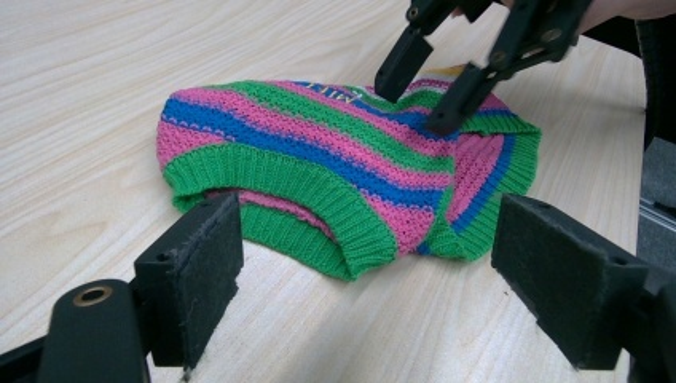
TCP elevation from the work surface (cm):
6.3
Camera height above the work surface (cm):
15.4
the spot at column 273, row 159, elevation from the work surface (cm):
1.8
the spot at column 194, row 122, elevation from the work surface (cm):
2.4
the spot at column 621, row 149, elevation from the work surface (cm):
0.0
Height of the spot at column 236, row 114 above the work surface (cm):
2.7
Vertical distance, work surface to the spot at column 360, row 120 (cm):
2.6
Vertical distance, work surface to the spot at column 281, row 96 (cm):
3.2
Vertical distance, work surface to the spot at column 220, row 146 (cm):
2.0
